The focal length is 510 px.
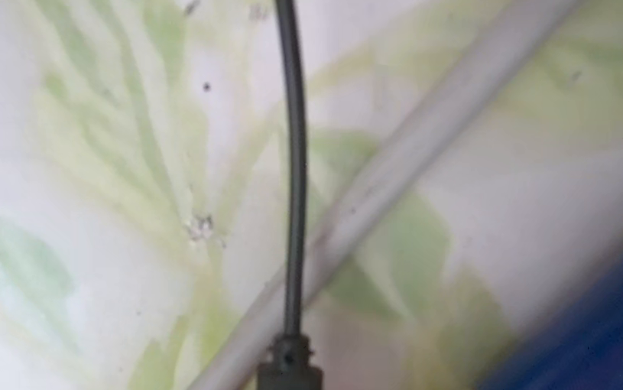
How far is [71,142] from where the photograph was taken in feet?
0.30

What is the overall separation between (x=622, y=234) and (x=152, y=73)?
8.2 centimetres

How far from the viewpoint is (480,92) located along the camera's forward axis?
0.09 meters

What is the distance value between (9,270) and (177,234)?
1.29 inches

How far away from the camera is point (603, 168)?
3.50 inches

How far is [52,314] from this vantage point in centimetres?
9.1

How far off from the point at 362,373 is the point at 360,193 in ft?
0.10

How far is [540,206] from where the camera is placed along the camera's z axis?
8.9 centimetres

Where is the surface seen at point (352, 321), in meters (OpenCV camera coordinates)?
(0.007, 0.022, 0.090)

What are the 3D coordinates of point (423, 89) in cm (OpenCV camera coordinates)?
(1.8, -1.4, 8.9)

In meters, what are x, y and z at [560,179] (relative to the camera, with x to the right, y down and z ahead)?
(0.040, -0.001, 0.089)

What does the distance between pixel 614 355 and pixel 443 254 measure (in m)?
0.03

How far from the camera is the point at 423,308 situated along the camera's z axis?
9.0 centimetres

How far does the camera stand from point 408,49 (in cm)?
8.9

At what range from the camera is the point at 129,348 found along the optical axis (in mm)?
91

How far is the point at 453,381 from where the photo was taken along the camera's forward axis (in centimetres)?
9.0

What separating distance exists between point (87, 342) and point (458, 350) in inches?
2.69

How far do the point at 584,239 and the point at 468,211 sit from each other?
2.0cm
